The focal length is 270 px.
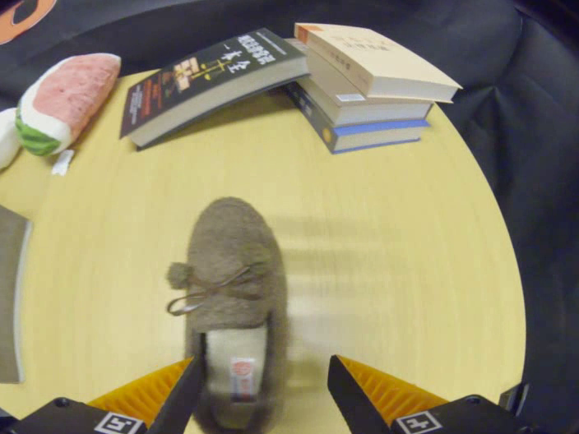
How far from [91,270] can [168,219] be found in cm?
11.7

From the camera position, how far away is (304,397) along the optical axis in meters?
0.19

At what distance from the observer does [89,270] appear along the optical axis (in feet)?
0.77

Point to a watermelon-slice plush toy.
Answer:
[53, 110]

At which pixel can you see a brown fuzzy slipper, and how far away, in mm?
[233, 274], 169 mm

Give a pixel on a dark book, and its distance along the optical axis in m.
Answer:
(210, 81), 0.288 m

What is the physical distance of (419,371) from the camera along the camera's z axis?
21.3cm

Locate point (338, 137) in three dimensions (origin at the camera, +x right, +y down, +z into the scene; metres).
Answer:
(0.061, -0.114, 0.314)

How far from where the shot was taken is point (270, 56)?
0.921 ft

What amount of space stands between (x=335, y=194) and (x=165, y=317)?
24.5 centimetres

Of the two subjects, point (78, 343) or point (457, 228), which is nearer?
point (78, 343)

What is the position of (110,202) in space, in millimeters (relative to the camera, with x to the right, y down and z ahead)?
(-226, -28, 283)

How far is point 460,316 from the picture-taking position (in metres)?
0.25

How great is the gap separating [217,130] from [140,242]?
20.9 cm

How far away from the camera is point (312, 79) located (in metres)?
0.30

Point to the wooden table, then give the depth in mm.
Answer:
(395, 274), 269 mm

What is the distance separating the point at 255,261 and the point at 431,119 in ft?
1.56

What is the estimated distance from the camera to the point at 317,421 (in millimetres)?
179

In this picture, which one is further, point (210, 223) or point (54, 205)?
point (54, 205)

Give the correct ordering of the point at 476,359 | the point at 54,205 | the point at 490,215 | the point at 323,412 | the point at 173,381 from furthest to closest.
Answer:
1. the point at 490,215
2. the point at 54,205
3. the point at 476,359
4. the point at 323,412
5. the point at 173,381

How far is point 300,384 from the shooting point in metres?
0.20
